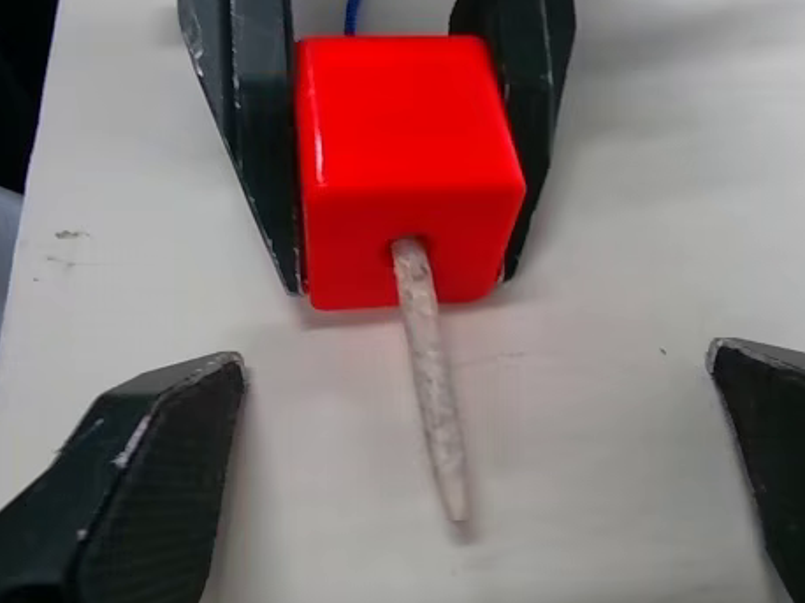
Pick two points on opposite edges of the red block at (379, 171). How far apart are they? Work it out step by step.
Real span ≈ 3.0 cm
Endpoints: (299, 175), (520, 164)
Span in pixels = sqrt((520 - 299)^2 + (175 - 164)^2) = 221 px
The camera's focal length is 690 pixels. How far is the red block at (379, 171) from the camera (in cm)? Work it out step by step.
Distance from the camera = focal length * real span / span in pixels = 690 * 3.0 / 221 = 9.4 cm
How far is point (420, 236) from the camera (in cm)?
9.9
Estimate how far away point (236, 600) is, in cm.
8.9
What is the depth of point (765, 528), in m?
0.091
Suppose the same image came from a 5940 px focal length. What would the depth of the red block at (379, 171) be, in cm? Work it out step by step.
Distance from the camera = focal length * real span / span in pixels = 5940 * 3.0 / 221 = 80.6 cm
